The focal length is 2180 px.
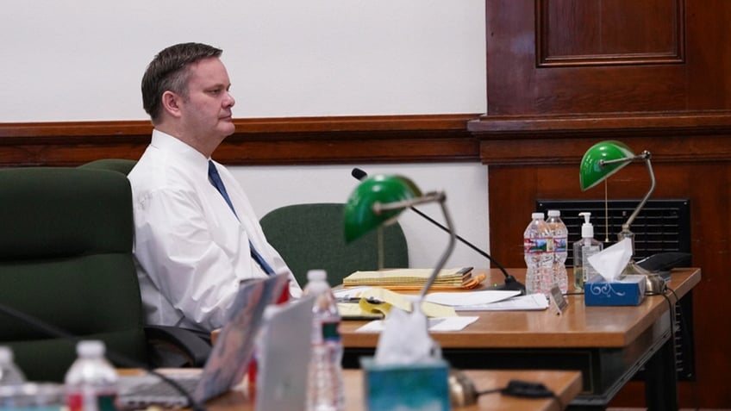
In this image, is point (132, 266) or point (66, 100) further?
point (66, 100)

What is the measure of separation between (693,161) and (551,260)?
81.5 inches

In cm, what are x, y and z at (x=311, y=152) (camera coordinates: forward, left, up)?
(814, 20, 20)

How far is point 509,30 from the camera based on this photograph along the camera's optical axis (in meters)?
7.78

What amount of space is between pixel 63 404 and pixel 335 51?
5803 mm

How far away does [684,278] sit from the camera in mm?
6048

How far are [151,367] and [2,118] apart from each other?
3605 millimetres

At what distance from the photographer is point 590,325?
431 centimetres

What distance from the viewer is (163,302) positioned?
5642 mm

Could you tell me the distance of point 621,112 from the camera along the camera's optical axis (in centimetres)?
763

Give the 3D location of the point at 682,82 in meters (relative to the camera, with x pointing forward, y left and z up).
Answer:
(7.57, -1.10, 0.43)

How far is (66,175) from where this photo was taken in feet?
16.6

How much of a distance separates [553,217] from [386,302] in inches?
47.2

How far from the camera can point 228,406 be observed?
3102mm

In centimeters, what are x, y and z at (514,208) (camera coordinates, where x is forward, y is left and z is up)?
(781, -53, -1)

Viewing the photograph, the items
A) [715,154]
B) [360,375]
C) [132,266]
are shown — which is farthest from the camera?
[715,154]

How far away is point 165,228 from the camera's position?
18.2 feet

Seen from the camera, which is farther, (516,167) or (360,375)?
(516,167)

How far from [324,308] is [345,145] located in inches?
198

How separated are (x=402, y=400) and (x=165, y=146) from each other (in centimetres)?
371

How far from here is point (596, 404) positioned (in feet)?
13.4

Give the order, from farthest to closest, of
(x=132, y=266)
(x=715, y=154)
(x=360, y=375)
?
1. (x=715, y=154)
2. (x=132, y=266)
3. (x=360, y=375)

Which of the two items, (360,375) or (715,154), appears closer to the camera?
(360,375)
